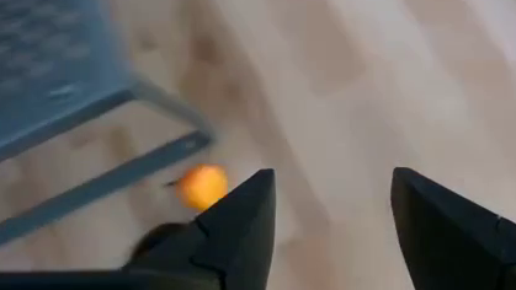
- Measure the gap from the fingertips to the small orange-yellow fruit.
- 165 millimetres
